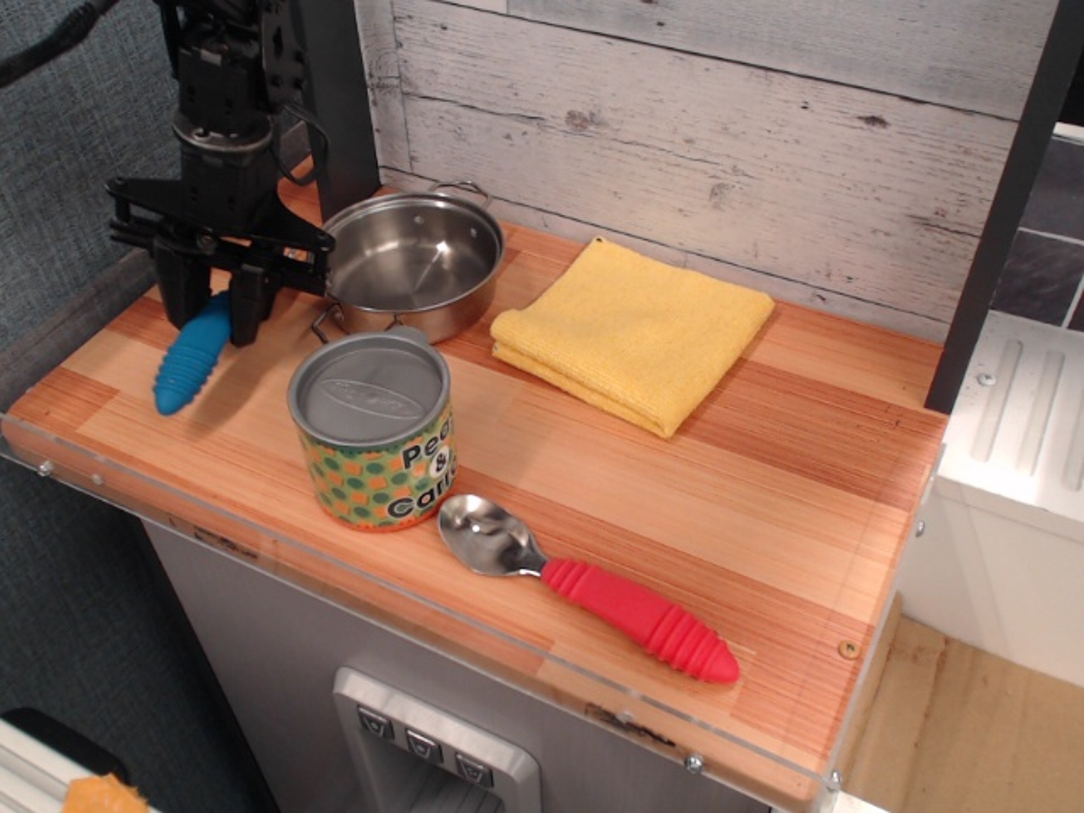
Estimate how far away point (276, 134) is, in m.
0.47
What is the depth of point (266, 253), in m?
0.47
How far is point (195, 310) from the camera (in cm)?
50.5
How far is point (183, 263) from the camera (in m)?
0.47
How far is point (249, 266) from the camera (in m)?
0.46
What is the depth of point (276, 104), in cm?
42.4
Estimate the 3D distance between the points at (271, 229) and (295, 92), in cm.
6.1
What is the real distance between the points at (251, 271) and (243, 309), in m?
0.02
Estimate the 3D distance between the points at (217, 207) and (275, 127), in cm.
4.5
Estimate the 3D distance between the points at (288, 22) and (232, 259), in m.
0.12
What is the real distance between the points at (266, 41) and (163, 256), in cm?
12.1
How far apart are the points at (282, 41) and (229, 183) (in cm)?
6.5
